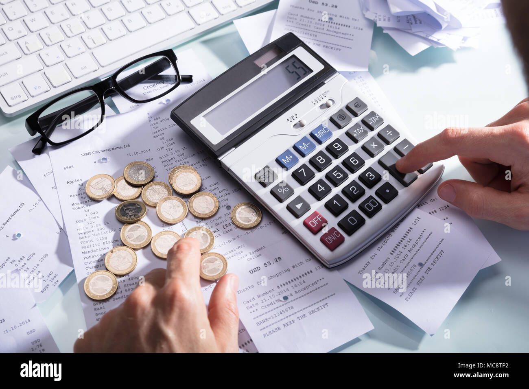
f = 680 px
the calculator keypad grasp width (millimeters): 96
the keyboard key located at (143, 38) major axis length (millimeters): 83
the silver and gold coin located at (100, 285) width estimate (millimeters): 23
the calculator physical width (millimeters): 110
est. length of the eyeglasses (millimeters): 129
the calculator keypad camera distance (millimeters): 492
